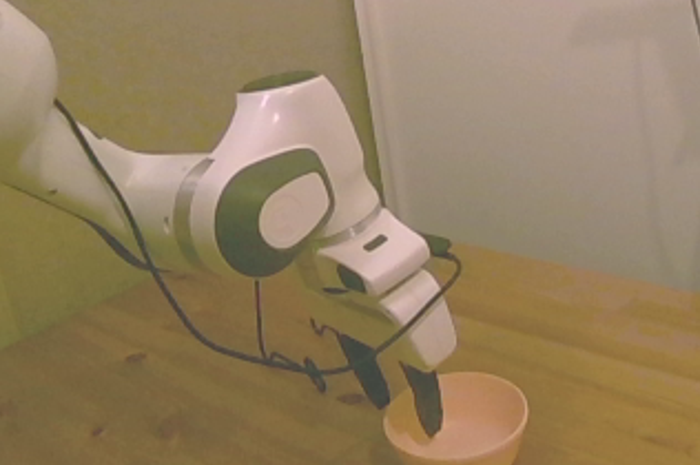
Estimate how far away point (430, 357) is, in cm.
69.5
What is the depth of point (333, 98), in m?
0.701
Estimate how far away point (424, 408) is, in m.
0.756
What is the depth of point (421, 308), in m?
0.692
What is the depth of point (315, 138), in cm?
68.1
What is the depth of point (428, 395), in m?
0.756
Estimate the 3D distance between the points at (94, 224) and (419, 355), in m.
0.277
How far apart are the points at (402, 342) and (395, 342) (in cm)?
1.1
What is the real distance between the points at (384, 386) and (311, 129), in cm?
30.8
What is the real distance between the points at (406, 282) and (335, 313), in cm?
12.4
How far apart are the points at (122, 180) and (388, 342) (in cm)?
25.6
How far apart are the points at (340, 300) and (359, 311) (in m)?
0.031
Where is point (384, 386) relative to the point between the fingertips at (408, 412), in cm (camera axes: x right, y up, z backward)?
-2.4, 1.5, -3.1
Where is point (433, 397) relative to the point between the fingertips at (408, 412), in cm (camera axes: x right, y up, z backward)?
2.2, 3.2, 5.3
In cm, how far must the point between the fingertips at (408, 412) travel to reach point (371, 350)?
6.7
